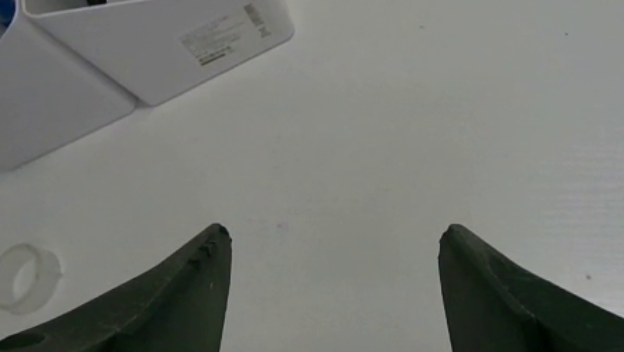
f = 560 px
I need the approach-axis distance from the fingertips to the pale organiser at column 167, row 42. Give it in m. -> roughly 0.253 m
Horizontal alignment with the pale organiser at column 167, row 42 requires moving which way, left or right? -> left
